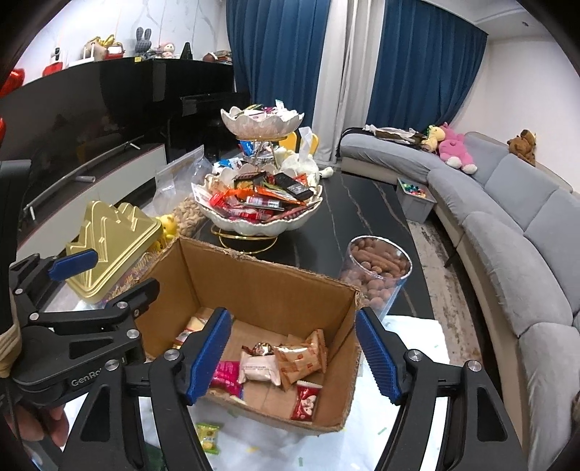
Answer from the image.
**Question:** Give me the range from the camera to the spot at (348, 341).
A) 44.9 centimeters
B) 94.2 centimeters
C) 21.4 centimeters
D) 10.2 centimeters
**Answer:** C

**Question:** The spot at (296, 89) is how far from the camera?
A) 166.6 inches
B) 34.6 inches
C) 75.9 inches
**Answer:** C

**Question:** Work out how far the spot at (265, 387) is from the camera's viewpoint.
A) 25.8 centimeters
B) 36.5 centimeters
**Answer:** A

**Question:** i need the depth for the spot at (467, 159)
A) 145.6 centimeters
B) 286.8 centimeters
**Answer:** A

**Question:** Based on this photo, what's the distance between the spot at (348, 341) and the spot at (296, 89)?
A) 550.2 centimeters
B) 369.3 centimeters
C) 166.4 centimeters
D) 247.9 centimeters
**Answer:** D

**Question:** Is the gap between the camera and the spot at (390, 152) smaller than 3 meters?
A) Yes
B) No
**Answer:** A

